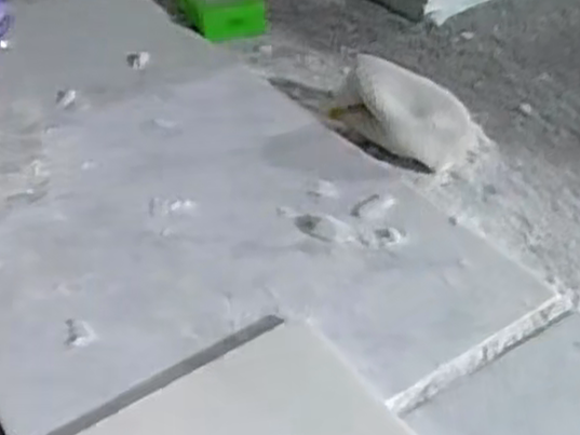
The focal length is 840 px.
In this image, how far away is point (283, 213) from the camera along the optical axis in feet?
1.86

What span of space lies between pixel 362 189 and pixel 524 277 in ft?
0.41

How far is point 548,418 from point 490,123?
0.27 m

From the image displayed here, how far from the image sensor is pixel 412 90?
23.42 inches

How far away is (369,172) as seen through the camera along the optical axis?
592mm

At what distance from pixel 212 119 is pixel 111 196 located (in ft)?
0.36

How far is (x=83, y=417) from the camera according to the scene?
0.45 metres

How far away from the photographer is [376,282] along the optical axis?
508mm

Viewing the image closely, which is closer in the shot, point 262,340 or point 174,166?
point 262,340

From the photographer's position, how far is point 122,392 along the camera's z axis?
1.497 feet

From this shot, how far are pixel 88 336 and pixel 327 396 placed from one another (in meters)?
0.15

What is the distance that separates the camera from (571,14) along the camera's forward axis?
758mm

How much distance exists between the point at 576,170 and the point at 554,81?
0.12 meters

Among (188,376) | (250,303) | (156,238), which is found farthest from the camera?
(156,238)

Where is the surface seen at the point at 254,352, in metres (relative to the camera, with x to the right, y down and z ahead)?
(-0.020, 0.075, 0.463)

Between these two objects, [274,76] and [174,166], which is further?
[274,76]

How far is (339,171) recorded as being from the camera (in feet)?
1.95

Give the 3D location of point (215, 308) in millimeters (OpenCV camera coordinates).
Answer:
(-44, 54, 496)

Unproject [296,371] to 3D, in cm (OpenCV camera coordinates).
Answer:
(0.3, 8.3, 44.9)

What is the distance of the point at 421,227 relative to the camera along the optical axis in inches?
21.26

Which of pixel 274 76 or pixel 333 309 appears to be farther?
pixel 274 76

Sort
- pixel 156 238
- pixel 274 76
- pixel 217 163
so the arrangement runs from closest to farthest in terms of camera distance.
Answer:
pixel 156 238 < pixel 217 163 < pixel 274 76

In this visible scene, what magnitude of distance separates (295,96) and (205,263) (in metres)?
0.20
